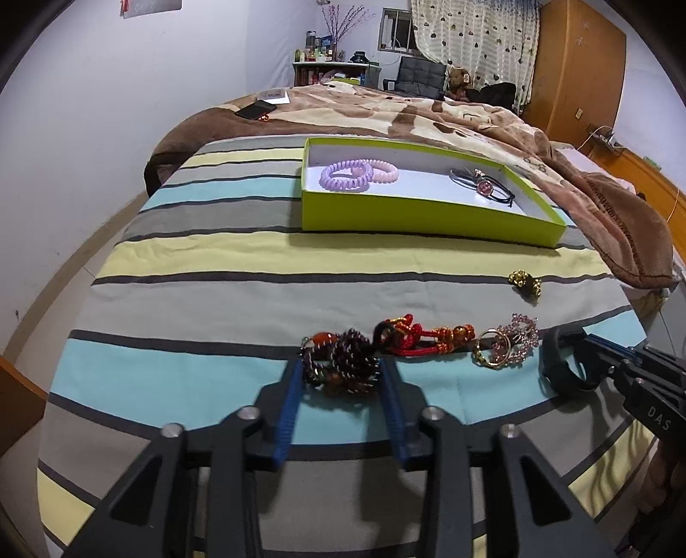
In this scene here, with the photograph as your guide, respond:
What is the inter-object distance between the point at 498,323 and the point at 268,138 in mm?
401

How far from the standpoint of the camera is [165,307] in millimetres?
142

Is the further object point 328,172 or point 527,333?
point 328,172

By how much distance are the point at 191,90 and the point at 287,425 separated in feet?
5.99

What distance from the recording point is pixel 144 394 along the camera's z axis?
10.5 cm

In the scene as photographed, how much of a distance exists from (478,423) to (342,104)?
112.5 cm

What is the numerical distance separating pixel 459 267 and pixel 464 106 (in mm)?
1484

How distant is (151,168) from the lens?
0.60 metres

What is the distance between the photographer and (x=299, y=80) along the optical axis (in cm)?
191.9

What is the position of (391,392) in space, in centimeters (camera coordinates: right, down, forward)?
(1.9, 3.5, 9.0)

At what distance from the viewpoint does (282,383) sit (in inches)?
3.66

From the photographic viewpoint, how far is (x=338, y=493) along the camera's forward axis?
0.09m

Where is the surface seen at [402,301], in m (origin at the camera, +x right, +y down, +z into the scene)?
(0.039, 0.004, 0.159)

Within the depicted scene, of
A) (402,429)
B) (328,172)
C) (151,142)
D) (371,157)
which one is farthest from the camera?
(151,142)

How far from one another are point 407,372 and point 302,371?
5.4 centimetres

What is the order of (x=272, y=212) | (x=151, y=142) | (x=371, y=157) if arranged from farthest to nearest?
(x=151, y=142)
(x=371, y=157)
(x=272, y=212)

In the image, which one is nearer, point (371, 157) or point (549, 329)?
point (549, 329)

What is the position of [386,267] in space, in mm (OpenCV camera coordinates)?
(32, -19, 177)

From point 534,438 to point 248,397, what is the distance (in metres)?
0.16

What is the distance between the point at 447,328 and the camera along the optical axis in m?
0.14

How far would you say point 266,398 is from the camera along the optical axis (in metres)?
0.08

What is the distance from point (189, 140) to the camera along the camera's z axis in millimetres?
556

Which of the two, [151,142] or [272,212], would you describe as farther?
[151,142]
